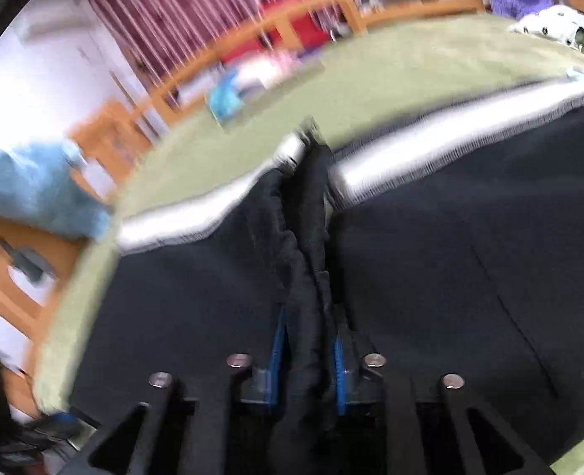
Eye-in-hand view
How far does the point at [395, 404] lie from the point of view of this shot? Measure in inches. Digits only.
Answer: 2.3
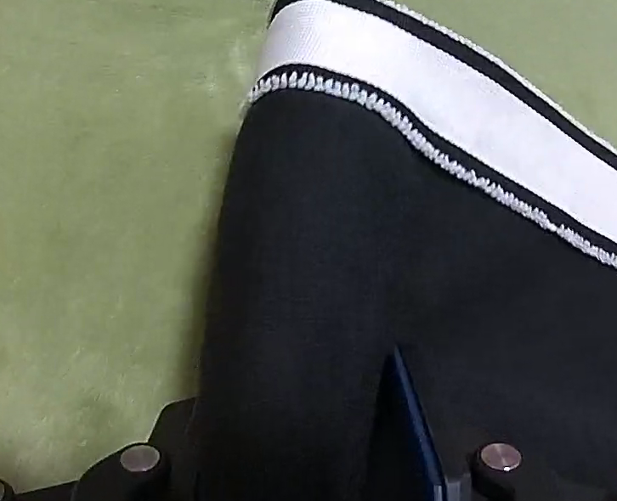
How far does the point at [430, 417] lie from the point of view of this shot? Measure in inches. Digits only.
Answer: 3.5
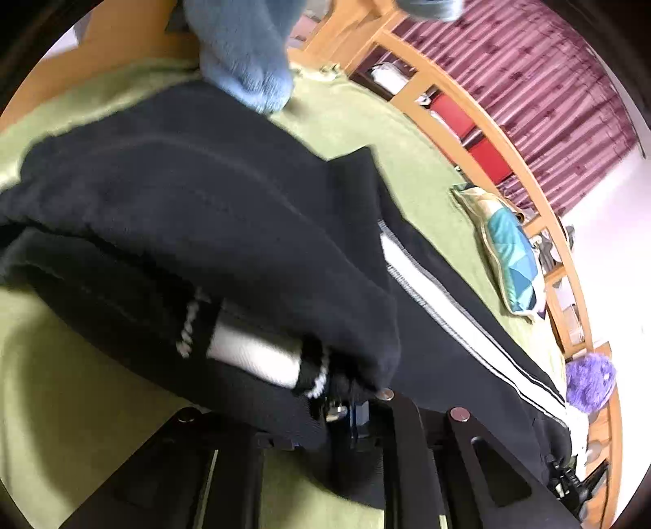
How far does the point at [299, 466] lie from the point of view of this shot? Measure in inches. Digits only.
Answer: 3.5
